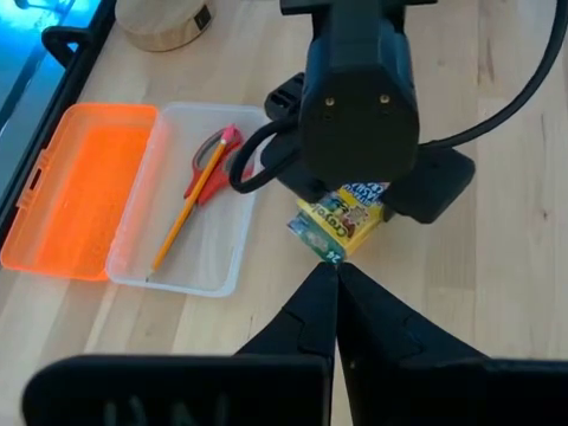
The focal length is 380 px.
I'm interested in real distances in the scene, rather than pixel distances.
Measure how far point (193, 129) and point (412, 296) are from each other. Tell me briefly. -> Going straight from point (193, 129) to point (412, 296) covers 12.7 inches.
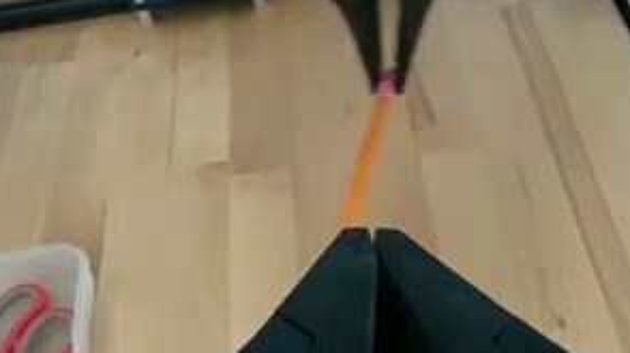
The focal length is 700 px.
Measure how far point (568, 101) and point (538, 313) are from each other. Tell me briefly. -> Going straight from point (568, 101) to point (538, 313) covers 7.0 inches.
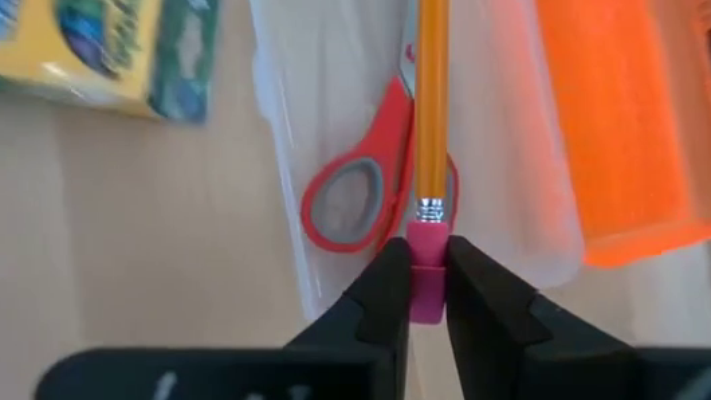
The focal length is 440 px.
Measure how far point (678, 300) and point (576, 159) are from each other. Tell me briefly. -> Going straight from point (678, 300) to point (576, 159) covers 4.6 inches.
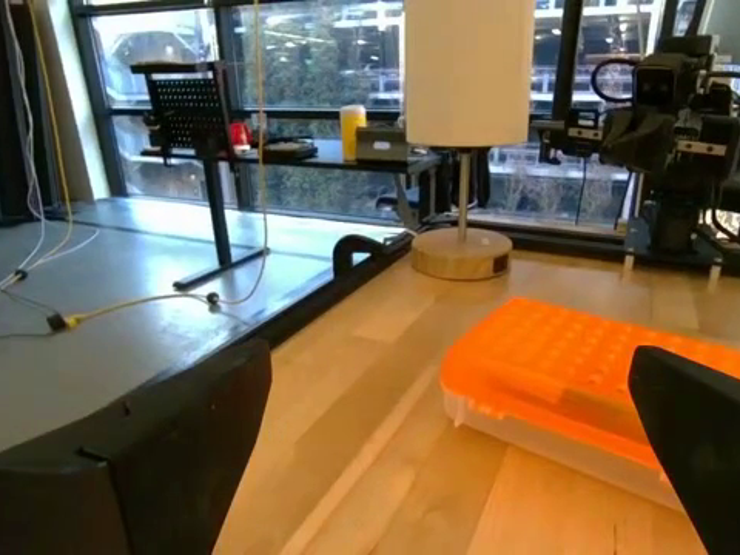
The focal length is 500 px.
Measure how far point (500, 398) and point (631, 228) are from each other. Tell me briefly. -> Going straight from point (500, 398) to point (631, 228) covers 20.9 inches.
